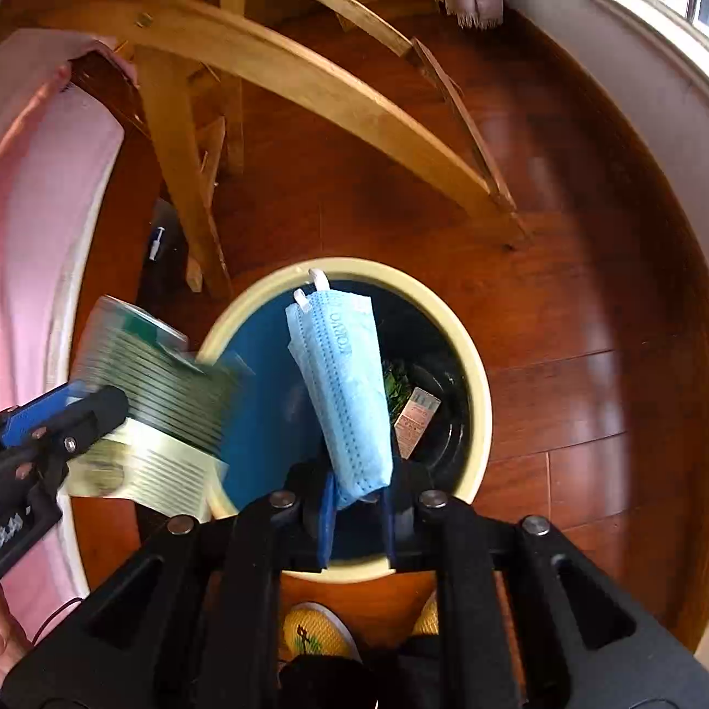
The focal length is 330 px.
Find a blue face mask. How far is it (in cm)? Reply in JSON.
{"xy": [342, 382], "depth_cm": 10.0}
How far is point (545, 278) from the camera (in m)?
0.424
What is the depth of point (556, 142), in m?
0.455
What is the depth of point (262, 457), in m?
0.318
